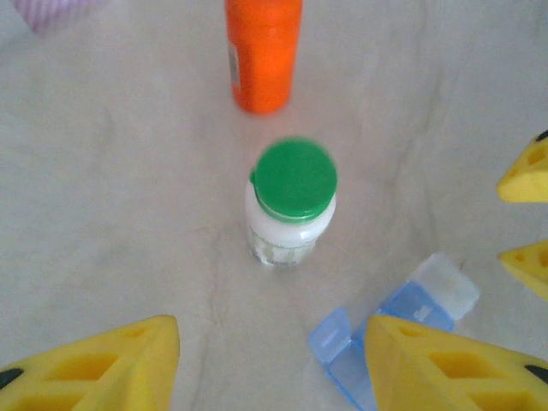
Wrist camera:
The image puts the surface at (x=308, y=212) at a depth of 6 in.
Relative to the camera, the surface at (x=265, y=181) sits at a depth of 6 in.
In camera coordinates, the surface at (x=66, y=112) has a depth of 11 in.
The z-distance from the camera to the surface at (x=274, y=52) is 9 in.
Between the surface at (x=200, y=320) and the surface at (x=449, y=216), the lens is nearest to the surface at (x=200, y=320).
